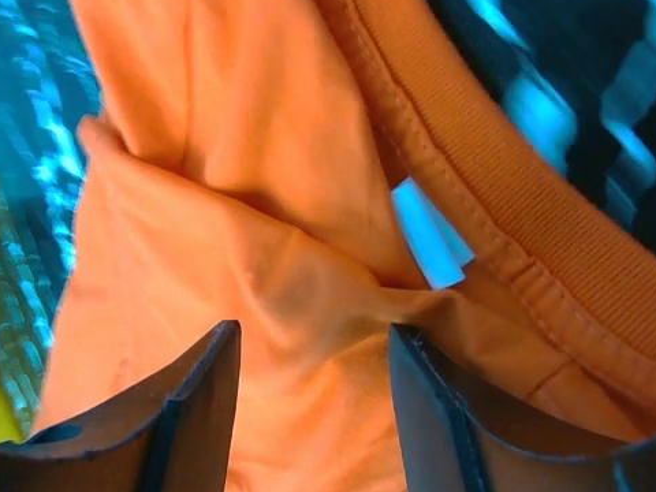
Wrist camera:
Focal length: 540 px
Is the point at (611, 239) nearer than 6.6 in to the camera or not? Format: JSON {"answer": true}
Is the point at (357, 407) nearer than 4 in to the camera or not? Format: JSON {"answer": false}
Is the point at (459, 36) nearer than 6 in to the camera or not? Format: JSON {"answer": true}
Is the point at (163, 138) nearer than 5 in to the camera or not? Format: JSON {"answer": false}
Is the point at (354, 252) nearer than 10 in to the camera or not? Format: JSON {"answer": true}
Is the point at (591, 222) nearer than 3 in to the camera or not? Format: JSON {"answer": false}
